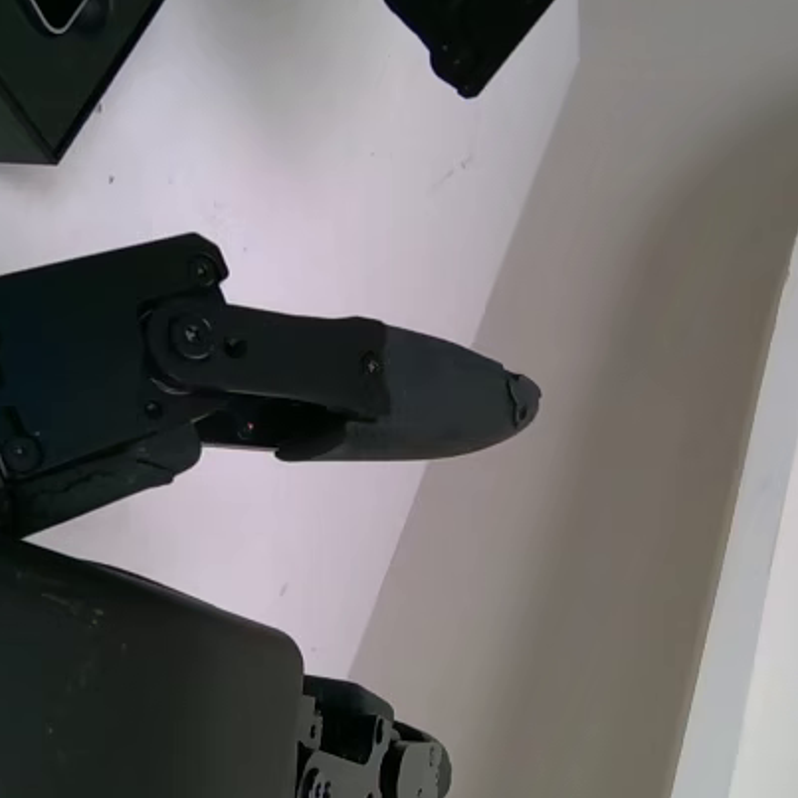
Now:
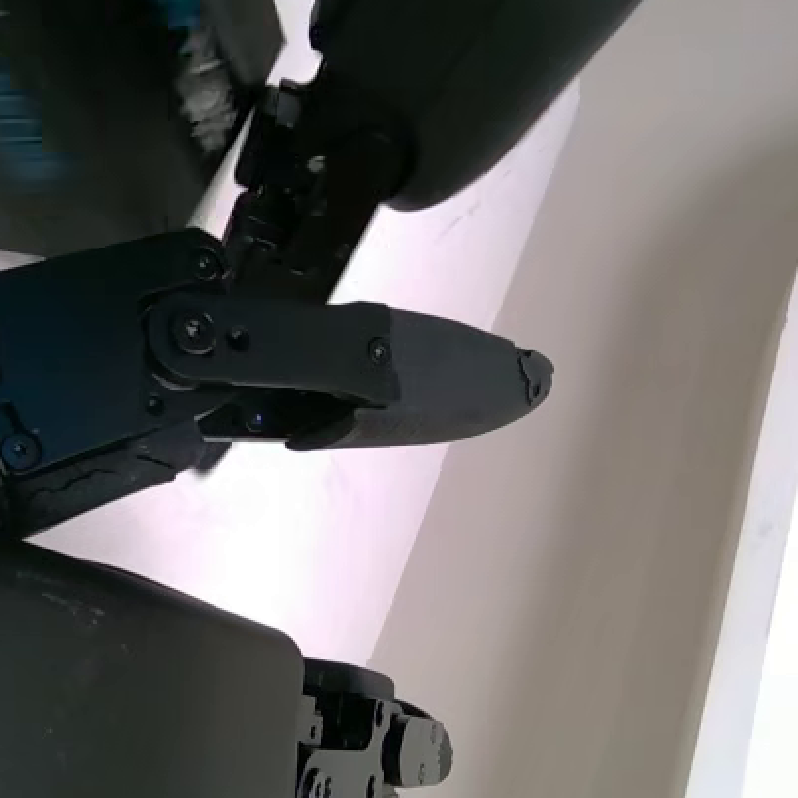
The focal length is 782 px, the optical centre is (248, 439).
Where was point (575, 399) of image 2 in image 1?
[576, 360]
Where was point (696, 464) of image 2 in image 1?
[697, 422]
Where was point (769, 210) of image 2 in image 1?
[771, 170]
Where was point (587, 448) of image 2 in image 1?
[588, 408]
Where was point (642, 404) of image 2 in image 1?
[643, 365]
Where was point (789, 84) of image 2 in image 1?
[792, 42]
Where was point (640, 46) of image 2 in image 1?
[642, 10]
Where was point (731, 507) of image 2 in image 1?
[732, 464]
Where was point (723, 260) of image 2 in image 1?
[725, 220]
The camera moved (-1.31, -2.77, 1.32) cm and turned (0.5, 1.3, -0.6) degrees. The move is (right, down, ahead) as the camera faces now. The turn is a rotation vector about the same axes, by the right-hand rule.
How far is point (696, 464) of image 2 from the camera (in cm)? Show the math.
Match in image 1: (697, 422)
Lens distortion: small
With the camera's turn undone = (697, 422) rotated by (-0.5, -1.3, 0.6) degrees = (674, 434)
Disparity in y = 434 − 464 = -30 px
Pixels from centre = 434 − 439 = -5 px
Depth = (focal length × move down − pixels from centre × move ahead) ÷ disparity = (782 × (-2.77) − (-5) × 1.32) ÷ (-30) = (-2166.14 − (-6.6)) ÷ (-30) = -2159.54 ÷ (-30) = 72.0 cm
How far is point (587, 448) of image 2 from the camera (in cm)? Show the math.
Match in image 1: (588, 408)
Lens distortion: small
With the camera's turn undone = (588, 408) rotated by (-0.5, -1.3, 0.6) degrees = (567, 419)
Disparity in y = 419 − 448 = -29 px
Pixels from centre = 419 − 439 = -20 px
Depth = (focal length × move down − pixels from centre × move ahead) ÷ disparity = (782 × (-2.77) − (-20) × 1.32) ÷ (-29) = (-2166.14 − (-26.4)) ÷ (-29) = -2139.74 ÷ (-29) = 73.8 cm
